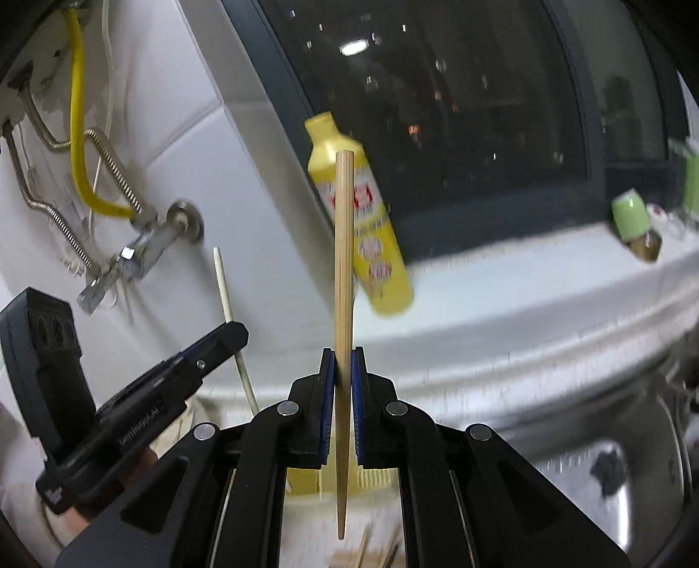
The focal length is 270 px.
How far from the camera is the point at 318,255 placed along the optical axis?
301 mm

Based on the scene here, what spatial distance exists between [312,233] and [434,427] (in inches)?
10.17

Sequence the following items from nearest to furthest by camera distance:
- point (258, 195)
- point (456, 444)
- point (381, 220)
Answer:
point (456, 444), point (258, 195), point (381, 220)

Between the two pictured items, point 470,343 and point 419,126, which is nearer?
point 419,126

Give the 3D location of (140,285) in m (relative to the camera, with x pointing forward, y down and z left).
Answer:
(0.327, -0.010, 0.315)

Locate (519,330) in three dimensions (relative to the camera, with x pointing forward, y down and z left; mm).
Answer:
(283, 48, -219)

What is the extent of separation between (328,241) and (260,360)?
0.674 ft

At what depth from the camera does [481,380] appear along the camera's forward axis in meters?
0.33

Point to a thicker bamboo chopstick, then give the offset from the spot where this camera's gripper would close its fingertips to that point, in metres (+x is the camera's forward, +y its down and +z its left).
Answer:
[344,262], offset (-0.020, -0.049, 0.001)

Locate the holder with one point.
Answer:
[302, 481]

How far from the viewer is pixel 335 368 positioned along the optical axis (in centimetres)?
11.3

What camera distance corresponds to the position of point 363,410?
8.0cm

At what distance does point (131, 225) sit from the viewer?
25.6 centimetres

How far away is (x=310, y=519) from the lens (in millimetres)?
269

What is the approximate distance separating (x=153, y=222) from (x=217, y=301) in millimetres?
140

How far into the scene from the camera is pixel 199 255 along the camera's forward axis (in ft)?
0.90

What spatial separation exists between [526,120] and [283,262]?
353 millimetres

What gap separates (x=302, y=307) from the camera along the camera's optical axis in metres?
0.30

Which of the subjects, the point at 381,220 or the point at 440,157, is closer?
the point at 381,220

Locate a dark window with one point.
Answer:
[459,109]

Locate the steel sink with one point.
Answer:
(612, 455)
